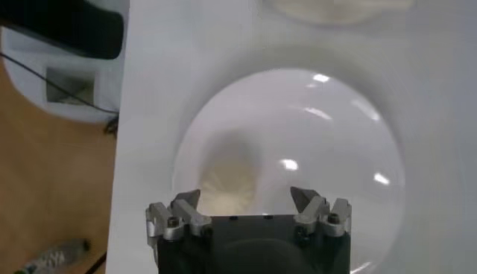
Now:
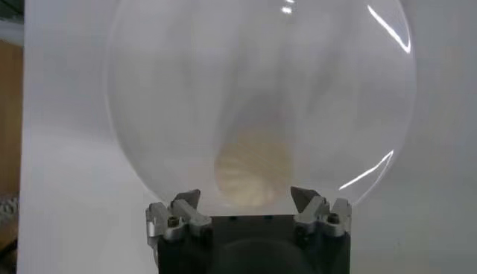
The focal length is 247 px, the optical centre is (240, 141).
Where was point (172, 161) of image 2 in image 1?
hidden
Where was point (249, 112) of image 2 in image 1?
[276, 204]
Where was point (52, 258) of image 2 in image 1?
out of view
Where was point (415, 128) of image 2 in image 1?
[411, 209]
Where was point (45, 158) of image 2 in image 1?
[124, 245]
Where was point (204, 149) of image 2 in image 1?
hidden
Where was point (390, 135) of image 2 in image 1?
[390, 219]
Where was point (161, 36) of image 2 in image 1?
[210, 153]
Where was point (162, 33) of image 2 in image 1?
[212, 151]
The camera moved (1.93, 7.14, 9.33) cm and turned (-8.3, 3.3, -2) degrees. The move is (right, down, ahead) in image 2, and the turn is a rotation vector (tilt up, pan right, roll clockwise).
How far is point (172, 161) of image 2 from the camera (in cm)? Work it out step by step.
Same point in image 1: hidden, so can't triangulate
Depth by eye ≈ 26.7 cm
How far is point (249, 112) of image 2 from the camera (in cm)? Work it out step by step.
Same point in image 1: (276, 204)
Lens distortion: small
Without the rotation = (276, 204) rotated by (8.3, -3.3, 2) degrees = (259, 168)
Parallax in y = 168 − 112 = 56 px
Pixels from centre = 168 − 141 = 27 px
Depth = (focal length × move down − pixels from centre × move ahead) / parallax = (247 × 7.14 − 27 × 9.33) / 56 = (1763.58 − 251.91) / 56 = 1511.67 / 56 = 27.0 cm
